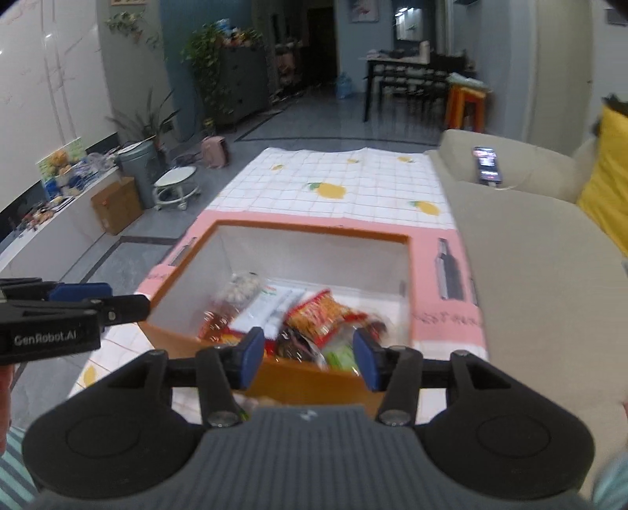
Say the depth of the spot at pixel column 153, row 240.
The depth is 4.5 feet.
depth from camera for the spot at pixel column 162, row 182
Around 4.9 feet.
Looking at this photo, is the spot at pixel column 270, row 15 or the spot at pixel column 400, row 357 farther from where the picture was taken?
The spot at pixel column 270, row 15 is more distant.
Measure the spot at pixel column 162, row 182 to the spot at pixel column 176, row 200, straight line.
It comes to 0.5 feet.
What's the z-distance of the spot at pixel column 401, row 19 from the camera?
I'd estimate 11.0 feet.
